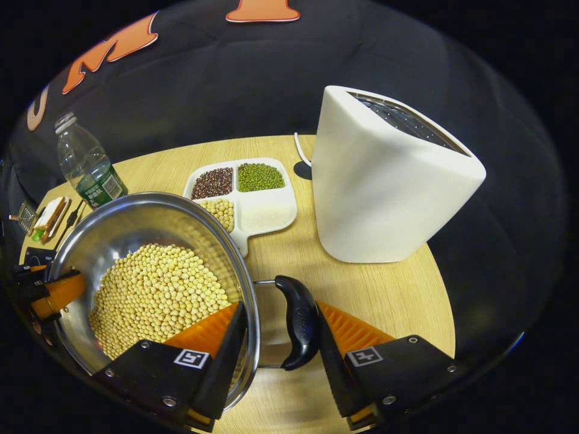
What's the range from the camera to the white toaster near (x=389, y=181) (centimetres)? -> 10.6 cm.
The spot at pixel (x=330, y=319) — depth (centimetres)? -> 10.8 cm.
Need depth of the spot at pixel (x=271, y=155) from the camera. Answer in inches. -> 13.2 in.
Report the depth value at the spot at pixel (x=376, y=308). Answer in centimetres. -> 16.5 cm.
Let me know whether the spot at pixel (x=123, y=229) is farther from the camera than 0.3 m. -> No.
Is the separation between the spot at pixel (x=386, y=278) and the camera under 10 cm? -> No.
